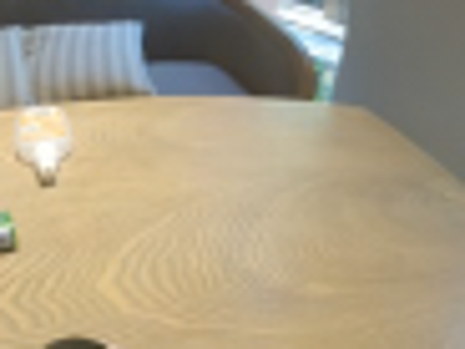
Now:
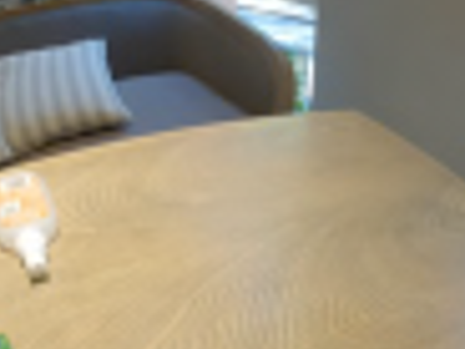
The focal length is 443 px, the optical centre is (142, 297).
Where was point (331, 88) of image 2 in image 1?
[349, 93]
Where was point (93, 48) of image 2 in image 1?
[130, 29]
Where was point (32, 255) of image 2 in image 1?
[45, 161]
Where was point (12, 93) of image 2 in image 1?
[48, 58]
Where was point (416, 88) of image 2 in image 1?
[431, 104]
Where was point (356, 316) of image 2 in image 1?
[325, 248]
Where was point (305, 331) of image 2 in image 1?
[275, 250]
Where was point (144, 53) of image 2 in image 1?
[176, 40]
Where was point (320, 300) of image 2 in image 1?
[294, 231]
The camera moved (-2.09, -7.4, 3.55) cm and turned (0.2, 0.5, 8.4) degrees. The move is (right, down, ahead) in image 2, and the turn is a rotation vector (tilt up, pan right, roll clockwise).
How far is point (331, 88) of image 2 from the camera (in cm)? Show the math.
In image 1: (349, 93)
Lens distortion: too large to triangulate
Estimated depth ≈ 105.2 cm
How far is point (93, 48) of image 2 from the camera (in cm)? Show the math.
In image 1: (130, 29)
Lens distortion: too large to triangulate
Estimated depth ≈ 115.6 cm
